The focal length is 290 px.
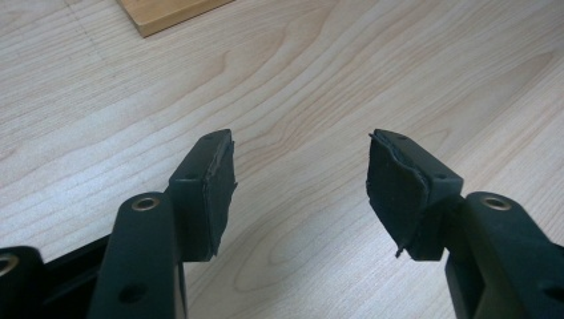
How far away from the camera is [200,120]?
0.585ft

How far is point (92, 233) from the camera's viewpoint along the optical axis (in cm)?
14.7

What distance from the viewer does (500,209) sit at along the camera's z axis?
6.9 centimetres

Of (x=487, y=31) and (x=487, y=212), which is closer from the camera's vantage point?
(x=487, y=212)

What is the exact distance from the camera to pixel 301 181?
17.3 centimetres

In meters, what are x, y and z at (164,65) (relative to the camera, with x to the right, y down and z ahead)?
(-0.077, -0.062, 0.189)

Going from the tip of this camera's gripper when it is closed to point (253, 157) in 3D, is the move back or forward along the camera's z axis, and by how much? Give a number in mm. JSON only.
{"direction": "forward", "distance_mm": 67}

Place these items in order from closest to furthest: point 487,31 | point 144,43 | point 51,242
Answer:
1. point 51,242
2. point 144,43
3. point 487,31

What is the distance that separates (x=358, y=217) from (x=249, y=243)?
6.5cm

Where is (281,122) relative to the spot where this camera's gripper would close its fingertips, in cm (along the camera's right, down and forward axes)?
(-0.5, -1.9, 7.8)

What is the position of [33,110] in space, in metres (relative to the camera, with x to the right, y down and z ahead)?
(-0.143, -0.028, 0.165)

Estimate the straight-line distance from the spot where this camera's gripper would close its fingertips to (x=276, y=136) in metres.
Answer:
0.075

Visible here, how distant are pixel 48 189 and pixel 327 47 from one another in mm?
197

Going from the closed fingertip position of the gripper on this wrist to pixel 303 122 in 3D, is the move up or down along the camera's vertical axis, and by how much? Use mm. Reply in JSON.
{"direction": "up", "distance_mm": 19}

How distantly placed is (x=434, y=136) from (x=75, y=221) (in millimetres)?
223

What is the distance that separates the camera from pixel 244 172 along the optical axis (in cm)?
17.0

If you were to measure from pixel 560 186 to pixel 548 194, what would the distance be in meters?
0.013

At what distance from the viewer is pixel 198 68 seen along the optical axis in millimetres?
192

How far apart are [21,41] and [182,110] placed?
4.37 inches

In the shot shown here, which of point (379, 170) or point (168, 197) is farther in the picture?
point (379, 170)

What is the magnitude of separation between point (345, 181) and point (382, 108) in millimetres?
63

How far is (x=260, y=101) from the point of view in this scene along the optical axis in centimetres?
18.9

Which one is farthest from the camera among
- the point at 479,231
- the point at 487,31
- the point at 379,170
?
the point at 487,31

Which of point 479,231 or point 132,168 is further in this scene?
point 132,168

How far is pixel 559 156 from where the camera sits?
0.208m

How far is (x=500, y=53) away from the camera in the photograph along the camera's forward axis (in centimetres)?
23.8

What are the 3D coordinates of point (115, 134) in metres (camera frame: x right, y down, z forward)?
(-0.097, -0.014, 0.167)
